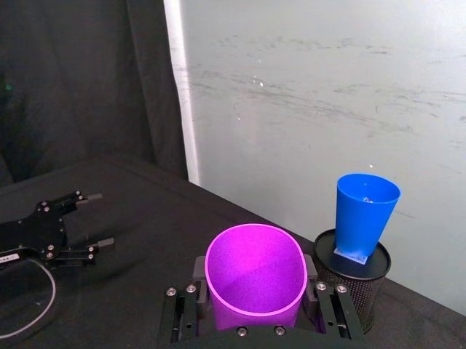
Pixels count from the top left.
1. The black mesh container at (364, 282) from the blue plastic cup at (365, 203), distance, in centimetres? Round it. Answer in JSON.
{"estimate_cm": 9}
